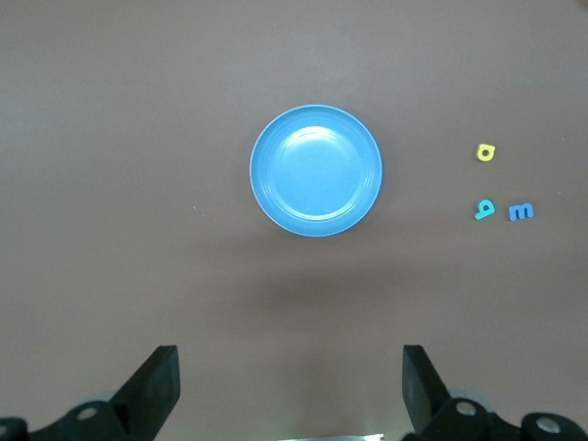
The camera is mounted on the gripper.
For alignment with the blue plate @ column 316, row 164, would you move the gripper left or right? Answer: right
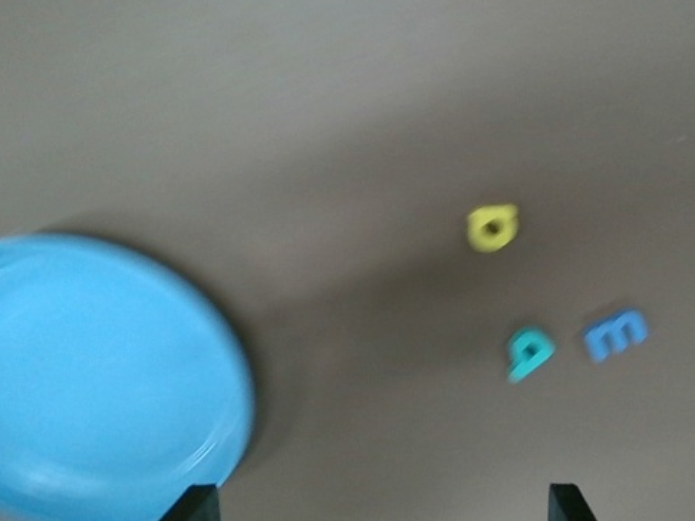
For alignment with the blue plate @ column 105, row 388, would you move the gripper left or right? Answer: left
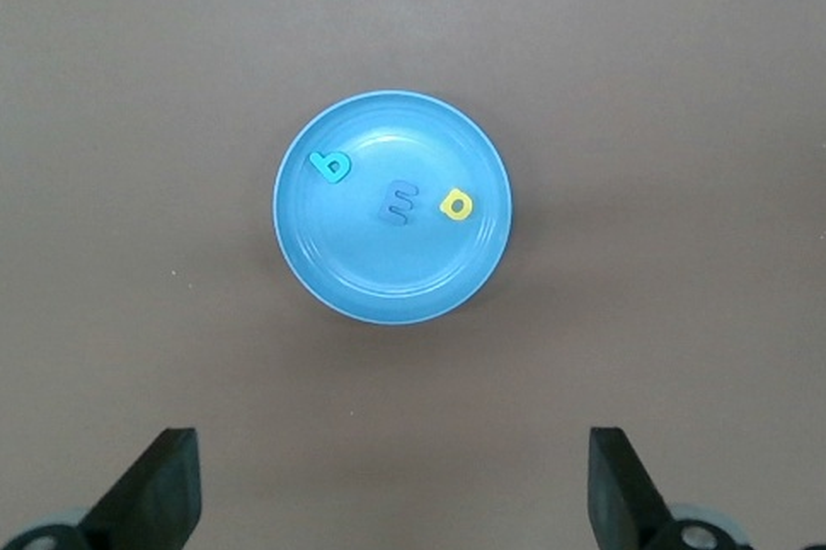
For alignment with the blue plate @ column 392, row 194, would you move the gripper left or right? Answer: left
